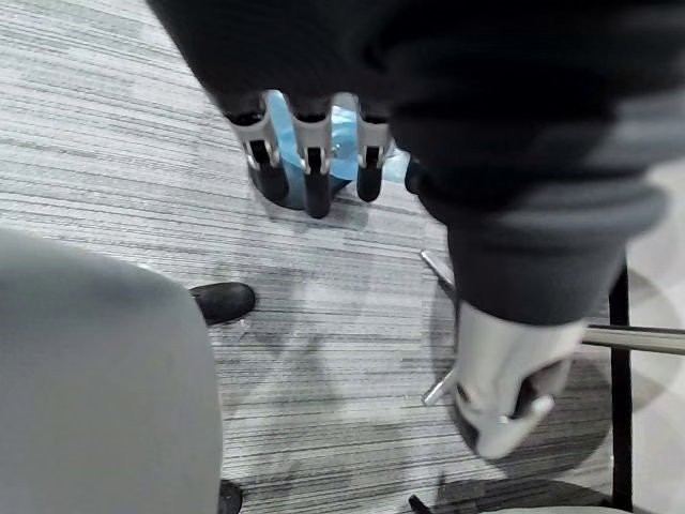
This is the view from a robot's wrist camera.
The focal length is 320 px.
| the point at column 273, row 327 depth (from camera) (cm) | 56.2 |
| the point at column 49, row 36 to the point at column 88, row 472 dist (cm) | 66.3 |
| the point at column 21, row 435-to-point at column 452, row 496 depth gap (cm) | 56.2 |
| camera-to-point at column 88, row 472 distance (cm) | 11.7 |
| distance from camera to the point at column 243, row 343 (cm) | 53.9 |
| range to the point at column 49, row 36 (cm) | 48.0 |
